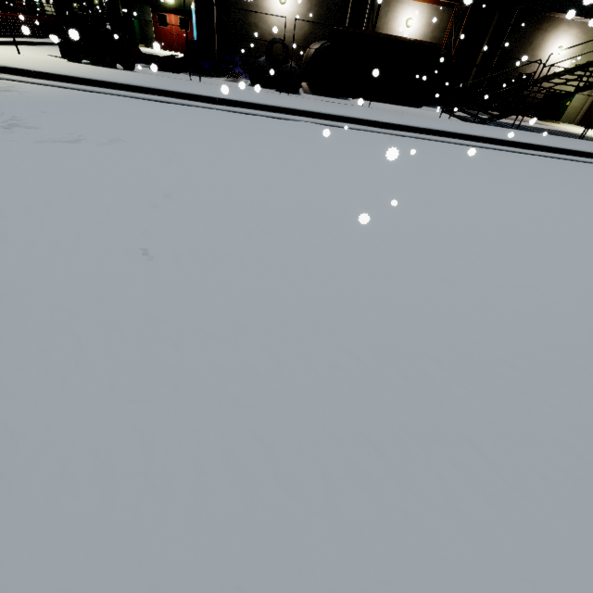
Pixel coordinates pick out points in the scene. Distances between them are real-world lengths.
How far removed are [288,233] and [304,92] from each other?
13.6m

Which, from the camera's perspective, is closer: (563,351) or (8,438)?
(8,438)

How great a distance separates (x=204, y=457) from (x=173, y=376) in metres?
0.55

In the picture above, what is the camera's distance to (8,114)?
567 centimetres

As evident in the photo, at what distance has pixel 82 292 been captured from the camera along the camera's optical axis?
2357 millimetres

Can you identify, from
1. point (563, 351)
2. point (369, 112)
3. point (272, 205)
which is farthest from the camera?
point (369, 112)

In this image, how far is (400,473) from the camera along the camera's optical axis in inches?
63.9

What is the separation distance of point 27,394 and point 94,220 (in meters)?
2.12

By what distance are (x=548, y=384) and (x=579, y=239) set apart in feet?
12.2

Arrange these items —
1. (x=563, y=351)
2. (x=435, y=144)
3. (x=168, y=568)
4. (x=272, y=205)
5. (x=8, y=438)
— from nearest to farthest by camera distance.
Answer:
1. (x=168, y=568)
2. (x=8, y=438)
3. (x=563, y=351)
4. (x=272, y=205)
5. (x=435, y=144)

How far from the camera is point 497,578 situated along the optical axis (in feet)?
4.38

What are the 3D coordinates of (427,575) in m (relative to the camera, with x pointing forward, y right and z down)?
(1.30, 0.58, 1.23)

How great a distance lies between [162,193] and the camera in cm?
391

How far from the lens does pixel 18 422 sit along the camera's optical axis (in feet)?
5.11

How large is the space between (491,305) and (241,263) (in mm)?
2505

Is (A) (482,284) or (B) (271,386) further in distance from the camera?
(A) (482,284)

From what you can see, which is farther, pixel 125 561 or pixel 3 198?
pixel 3 198

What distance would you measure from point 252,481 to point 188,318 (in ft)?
4.14

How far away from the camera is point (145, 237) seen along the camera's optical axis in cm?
306

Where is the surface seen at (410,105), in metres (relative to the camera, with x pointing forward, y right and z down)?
(11.43, 4.41, -7.38)

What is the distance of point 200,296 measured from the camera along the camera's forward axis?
2.47 meters

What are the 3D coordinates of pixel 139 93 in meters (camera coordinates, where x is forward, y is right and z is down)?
(8.57, -4.54, -5.88)

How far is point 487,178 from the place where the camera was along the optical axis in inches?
262
